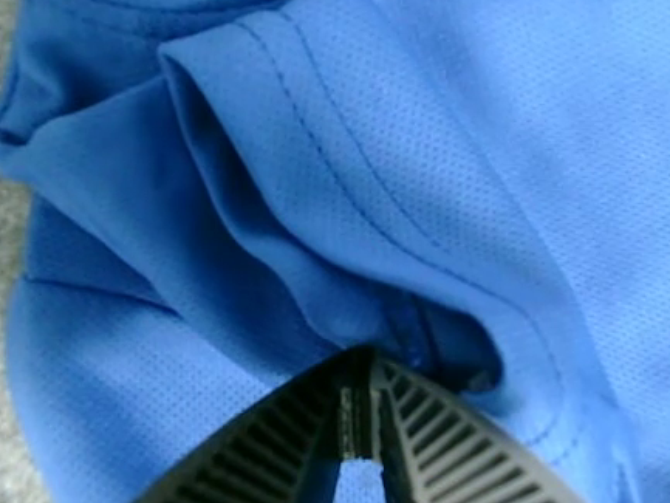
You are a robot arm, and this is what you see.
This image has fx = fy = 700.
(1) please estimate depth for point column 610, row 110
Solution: Around 13.9 centimetres
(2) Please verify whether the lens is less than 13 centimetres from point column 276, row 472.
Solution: Yep
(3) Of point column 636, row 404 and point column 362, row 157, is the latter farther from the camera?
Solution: Nope
